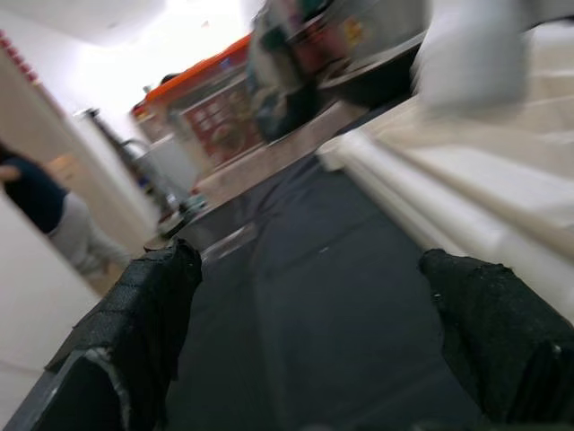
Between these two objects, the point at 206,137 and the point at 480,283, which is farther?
the point at 206,137

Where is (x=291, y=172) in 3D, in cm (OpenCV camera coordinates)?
(0.2, -8.2, 68.7)

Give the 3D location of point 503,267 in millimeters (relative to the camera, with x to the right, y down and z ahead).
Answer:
(48, 11, 82)

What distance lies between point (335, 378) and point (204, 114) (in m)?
0.921

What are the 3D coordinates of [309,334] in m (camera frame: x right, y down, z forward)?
(0.015, 0.091, 0.284)

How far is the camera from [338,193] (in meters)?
0.488

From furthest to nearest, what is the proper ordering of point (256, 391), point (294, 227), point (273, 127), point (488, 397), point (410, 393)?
point (273, 127) → point (294, 227) → point (256, 391) → point (410, 393) → point (488, 397)

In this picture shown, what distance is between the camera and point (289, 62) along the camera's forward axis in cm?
103.5

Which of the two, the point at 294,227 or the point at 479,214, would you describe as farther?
the point at 294,227

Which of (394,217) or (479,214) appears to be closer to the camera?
(479,214)

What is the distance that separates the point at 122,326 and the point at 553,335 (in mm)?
75

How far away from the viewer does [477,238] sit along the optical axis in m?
0.247

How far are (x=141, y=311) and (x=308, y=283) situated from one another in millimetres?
281

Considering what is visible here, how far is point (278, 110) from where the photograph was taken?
1.030m

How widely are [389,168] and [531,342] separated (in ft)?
1.152

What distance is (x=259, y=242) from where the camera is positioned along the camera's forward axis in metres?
0.479

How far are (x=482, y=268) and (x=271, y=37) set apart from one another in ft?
3.455

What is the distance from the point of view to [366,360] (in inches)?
9.35

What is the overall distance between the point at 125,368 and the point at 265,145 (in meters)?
1.012

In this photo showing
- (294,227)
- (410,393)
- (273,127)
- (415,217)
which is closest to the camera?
(410,393)

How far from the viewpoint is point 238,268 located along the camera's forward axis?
17.53 inches

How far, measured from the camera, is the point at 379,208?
0.396 m

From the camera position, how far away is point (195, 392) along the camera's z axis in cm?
29.0
